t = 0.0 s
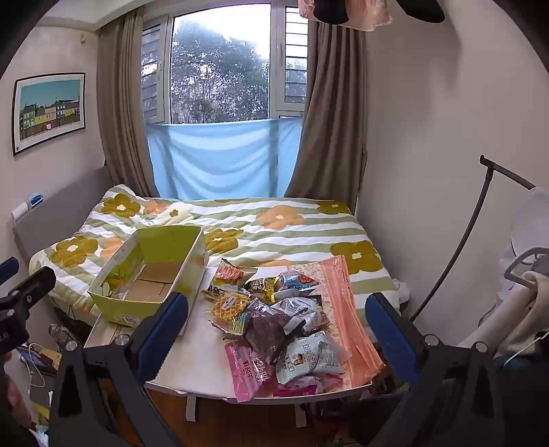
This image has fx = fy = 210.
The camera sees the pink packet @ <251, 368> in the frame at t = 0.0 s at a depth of 29.8 centimeters.
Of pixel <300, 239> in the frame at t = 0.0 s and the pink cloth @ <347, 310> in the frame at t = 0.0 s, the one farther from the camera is pixel <300, 239> in the frame at t = 0.0 s.
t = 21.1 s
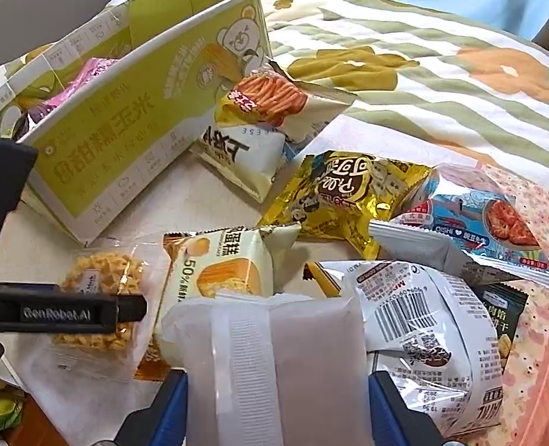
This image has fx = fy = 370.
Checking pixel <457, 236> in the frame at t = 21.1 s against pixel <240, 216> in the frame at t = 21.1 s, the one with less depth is pixel <457, 236> in the frame at t = 21.1 s.
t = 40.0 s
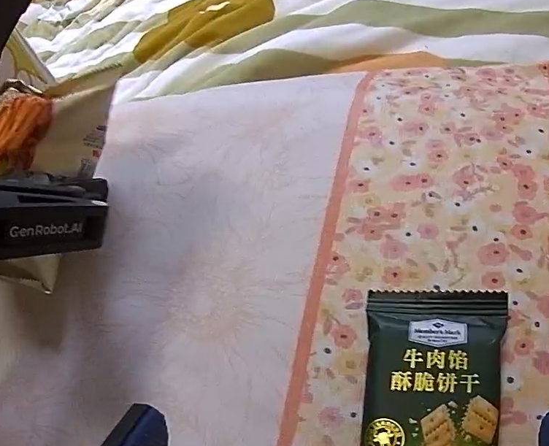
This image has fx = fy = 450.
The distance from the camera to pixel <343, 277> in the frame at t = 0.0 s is 51.8 centimeters.
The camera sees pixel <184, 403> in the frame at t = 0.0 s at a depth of 69.1 centimeters.
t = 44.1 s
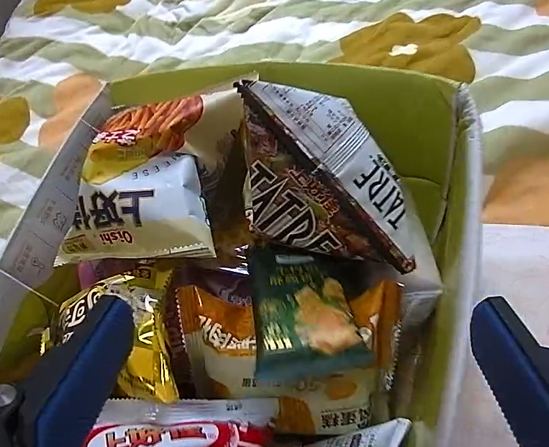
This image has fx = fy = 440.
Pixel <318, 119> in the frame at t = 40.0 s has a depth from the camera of 21.4 centimeters.
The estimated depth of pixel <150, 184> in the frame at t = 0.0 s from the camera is 143.5 centimeters.
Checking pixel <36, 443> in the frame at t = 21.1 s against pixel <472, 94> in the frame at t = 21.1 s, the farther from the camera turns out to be pixel <36, 443> in the frame at t = 21.1 s.
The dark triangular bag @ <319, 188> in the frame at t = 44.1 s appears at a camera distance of 19.2 centimeters.
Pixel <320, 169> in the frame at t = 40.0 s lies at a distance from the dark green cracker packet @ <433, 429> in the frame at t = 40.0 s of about 11.9 centimeters.
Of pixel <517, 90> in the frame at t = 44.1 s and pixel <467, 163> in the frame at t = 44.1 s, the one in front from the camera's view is pixel <467, 163> in the frame at t = 44.1 s.
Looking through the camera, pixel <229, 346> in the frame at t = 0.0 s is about 33.8 centimeters away.
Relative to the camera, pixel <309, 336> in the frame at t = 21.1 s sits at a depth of 9.9 centimeters.
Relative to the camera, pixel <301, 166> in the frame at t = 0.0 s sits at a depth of 144.2 centimeters.
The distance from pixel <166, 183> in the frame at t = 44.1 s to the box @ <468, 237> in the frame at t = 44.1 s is 13.9 centimeters.
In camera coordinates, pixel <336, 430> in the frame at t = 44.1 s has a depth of 19.3 centimeters.
